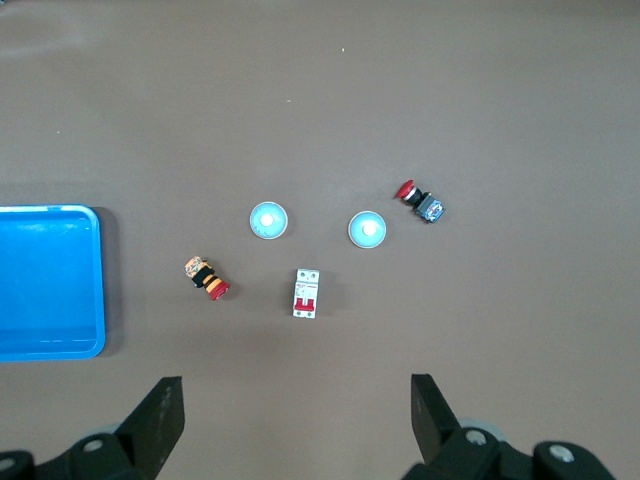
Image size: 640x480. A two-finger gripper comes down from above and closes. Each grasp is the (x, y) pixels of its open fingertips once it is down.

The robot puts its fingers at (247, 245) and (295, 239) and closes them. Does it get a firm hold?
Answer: No

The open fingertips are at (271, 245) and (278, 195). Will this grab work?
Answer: Yes

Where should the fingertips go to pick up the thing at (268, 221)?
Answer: [[266, 243], [272, 197]]

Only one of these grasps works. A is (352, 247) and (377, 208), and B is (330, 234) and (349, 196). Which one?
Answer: A

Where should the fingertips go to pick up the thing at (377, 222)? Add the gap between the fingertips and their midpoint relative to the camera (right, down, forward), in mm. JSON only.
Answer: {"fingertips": [[365, 252], [367, 206]], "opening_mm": 80, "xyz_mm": [75, -20, 660]}

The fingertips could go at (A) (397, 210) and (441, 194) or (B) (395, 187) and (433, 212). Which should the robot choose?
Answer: A

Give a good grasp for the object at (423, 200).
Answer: [[408, 214], [429, 189]]

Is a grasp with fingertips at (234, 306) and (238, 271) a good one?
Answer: No

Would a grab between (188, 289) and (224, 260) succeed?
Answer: Yes

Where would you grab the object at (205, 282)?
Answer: [[196, 289], [220, 265]]

